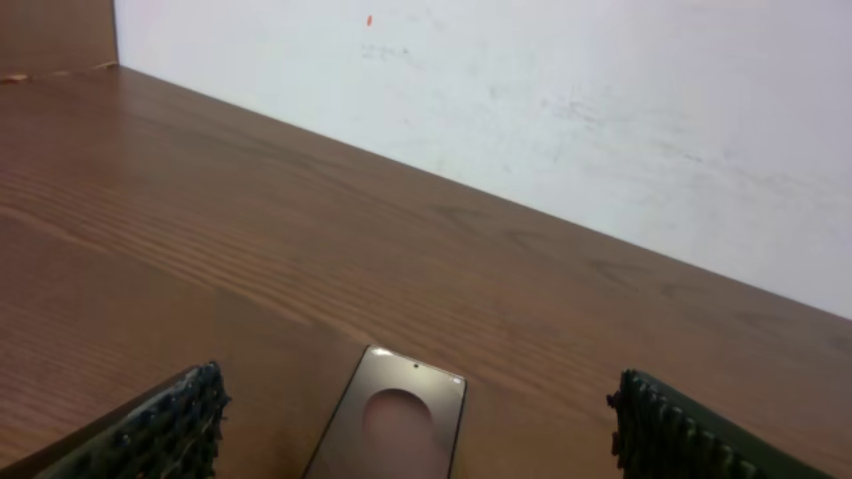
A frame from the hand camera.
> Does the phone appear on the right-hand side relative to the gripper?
No
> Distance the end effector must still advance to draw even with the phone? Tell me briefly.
Close to 11 centimetres.
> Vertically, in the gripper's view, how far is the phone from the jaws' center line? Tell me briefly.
15 centimetres down in the tool frame.
